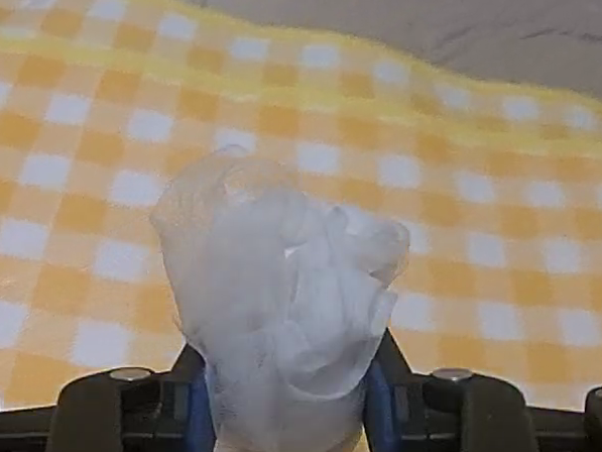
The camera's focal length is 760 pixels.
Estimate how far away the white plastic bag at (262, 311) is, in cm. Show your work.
Actual size ~ 3.8 cm
Opposite edges: (171, 287), (378, 342)
Size in pixels = sqrt((378 - 171)**2 + (342 - 287)**2) = 214 px
Depth = focal length * actual size / size in pixels = 760 * 3.8 / 214 = 13.5 cm
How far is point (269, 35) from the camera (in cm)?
41.4
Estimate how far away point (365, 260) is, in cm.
13.3
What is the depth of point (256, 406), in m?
0.13
